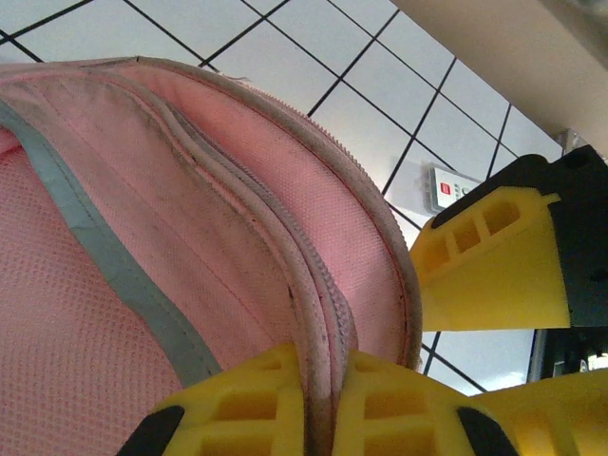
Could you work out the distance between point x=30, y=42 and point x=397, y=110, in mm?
335 millimeters
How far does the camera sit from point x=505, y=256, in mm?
109 millimeters
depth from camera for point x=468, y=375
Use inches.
12.3 inches
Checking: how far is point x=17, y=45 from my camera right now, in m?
0.271 meters
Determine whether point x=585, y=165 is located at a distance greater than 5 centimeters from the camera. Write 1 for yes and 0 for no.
1
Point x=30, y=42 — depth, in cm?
27.5 centimeters
